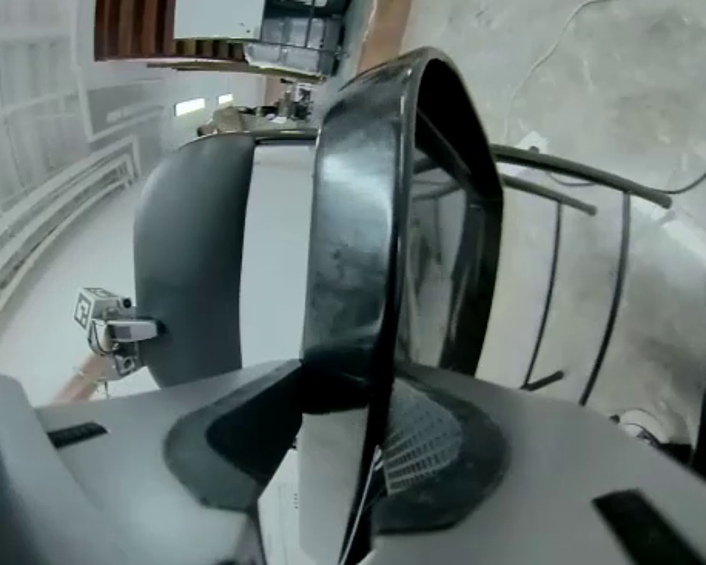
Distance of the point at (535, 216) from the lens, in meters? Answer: About 0.558 meters from the camera.
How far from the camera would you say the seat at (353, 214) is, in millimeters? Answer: It's about 96 millimeters away.
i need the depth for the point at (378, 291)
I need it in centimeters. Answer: The depth is 9.9 centimeters.
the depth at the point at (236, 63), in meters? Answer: I'd estimate 2.179 meters.
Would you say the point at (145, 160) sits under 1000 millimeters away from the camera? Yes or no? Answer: No.
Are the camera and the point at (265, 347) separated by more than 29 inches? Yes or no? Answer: Yes.
